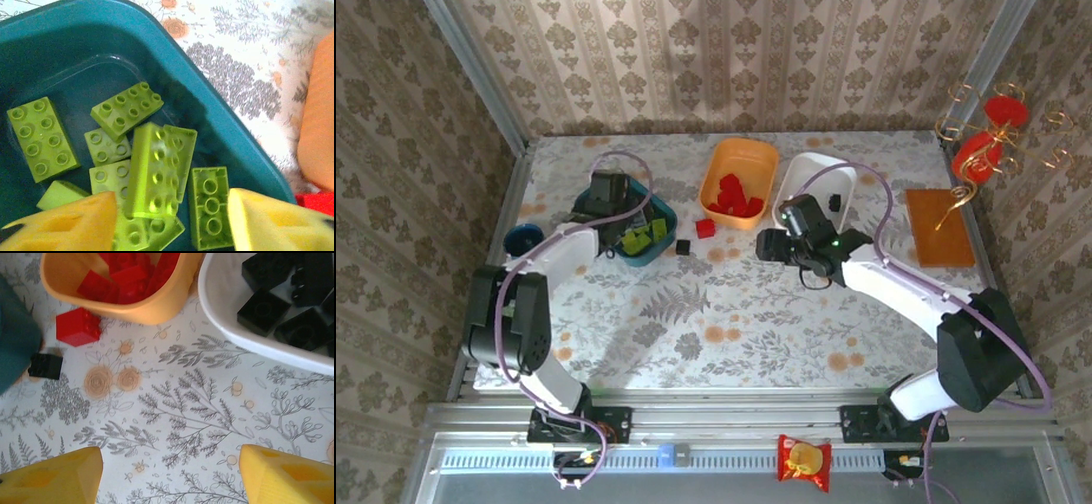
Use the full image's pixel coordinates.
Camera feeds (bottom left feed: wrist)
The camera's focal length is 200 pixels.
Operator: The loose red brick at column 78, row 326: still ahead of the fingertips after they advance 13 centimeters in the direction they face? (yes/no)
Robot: yes
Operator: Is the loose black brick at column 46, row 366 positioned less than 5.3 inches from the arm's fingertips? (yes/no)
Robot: no
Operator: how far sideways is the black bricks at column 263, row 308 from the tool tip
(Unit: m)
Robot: Looks like 0.084 meters to the right.
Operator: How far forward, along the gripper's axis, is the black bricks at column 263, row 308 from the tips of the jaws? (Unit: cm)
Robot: Roughly 11.9 centimeters ahead of the tips.
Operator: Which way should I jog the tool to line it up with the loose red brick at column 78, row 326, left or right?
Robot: Left, that's it.
